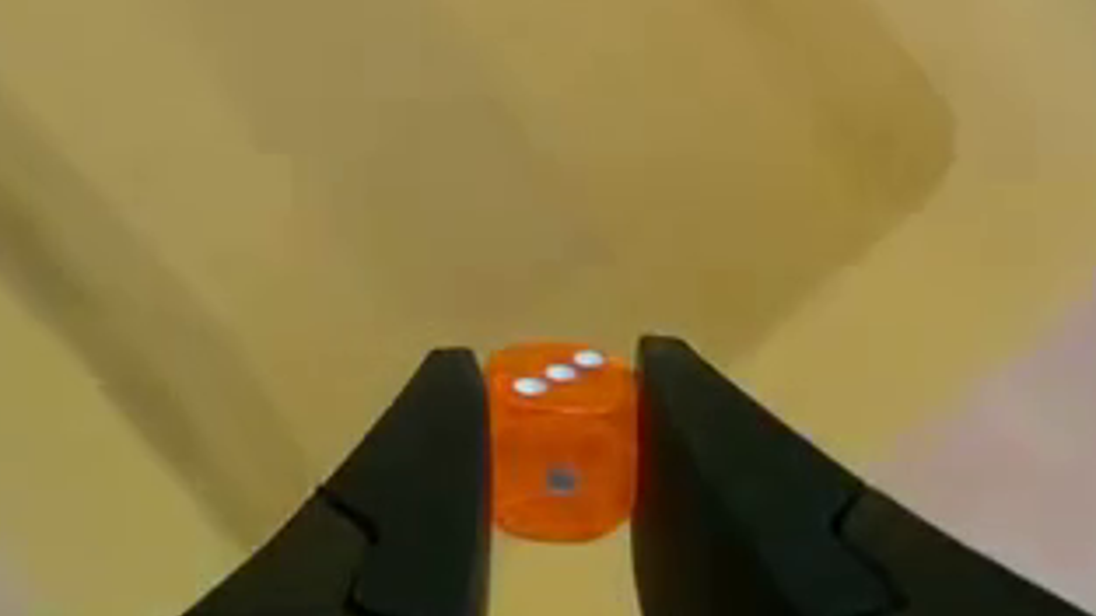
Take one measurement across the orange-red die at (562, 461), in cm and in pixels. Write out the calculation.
True span ≈ 1.8 cm
Edges: (562, 344), (562, 540)
Span in pixels = 540 − 344 = 196 px
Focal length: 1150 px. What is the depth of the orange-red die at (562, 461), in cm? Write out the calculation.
Distance from the camera = focal length × true span ÷ span in pixels = 1150 × 1.8 ÷ 196 = 10.6 cm
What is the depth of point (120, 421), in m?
0.23
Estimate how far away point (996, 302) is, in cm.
23.1
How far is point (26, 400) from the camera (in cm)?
22.8
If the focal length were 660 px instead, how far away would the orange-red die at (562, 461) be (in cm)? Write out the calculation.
Distance from the camera = focal length × true span ÷ span in pixels = 660 × 1.8 ÷ 196 = 6.1 cm
